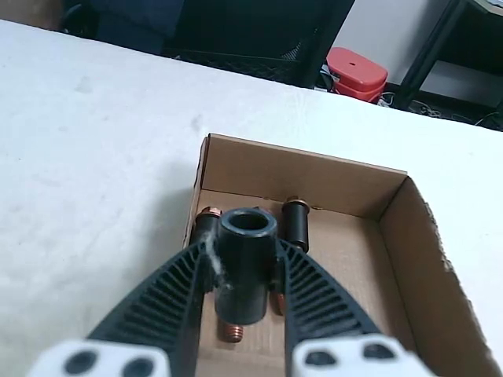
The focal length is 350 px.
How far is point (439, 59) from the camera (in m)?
2.132
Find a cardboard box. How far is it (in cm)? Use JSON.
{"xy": [314, 177], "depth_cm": 27.5}
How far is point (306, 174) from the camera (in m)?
0.273
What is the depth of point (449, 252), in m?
0.297
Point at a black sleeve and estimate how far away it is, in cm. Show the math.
Pixel: (246, 236)
Opposite edges: (244, 207), (244, 325)
Size in the image = 325 − 207 = 118 px
Actual size ≈ 4.3 cm
Depth = focal length × actual size ÷ size in the image = 350 × 4.3 ÷ 118 = 12.8 cm
